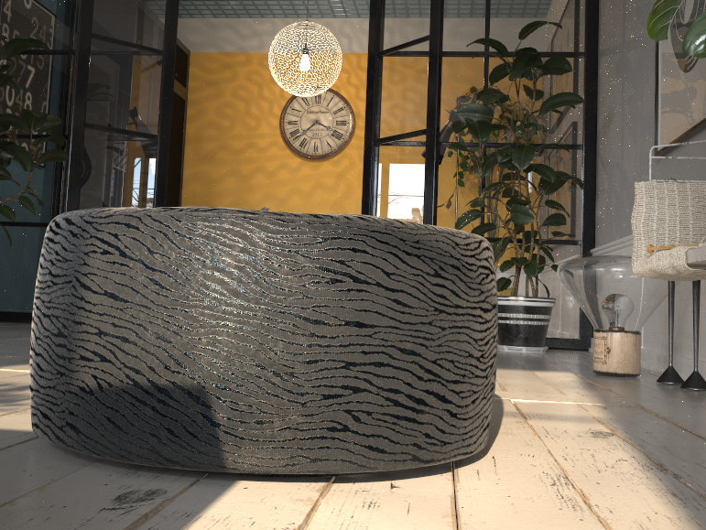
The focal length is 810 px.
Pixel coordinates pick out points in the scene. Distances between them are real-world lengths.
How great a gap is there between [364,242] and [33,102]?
4.87 meters

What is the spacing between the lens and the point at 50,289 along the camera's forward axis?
1.10m

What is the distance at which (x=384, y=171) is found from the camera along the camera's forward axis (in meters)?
4.88

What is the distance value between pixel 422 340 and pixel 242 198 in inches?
272

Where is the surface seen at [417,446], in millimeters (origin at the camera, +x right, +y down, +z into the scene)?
(82, 232, 1050)

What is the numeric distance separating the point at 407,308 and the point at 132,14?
452 cm

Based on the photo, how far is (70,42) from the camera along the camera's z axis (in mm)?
5259

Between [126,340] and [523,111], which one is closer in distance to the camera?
[126,340]

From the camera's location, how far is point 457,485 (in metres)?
1.05

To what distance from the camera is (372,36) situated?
5.04 metres

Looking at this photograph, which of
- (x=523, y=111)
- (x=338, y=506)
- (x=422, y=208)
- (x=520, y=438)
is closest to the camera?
(x=338, y=506)

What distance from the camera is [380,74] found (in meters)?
4.97

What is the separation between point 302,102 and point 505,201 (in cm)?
338

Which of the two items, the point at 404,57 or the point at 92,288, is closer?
the point at 92,288

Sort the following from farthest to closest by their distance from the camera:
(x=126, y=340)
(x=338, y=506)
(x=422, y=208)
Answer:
(x=422, y=208)
(x=126, y=340)
(x=338, y=506)

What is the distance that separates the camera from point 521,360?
3657mm

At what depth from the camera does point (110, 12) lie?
4.90 meters

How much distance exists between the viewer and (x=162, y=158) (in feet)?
16.8

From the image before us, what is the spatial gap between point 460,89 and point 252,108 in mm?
3338

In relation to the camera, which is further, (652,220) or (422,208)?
(422,208)

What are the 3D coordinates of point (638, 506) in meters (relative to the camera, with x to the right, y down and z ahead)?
(0.34, 0.29, 0.99)

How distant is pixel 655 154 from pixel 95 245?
113 inches

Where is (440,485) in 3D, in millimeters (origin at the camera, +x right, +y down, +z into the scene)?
(114, 286, 1066)
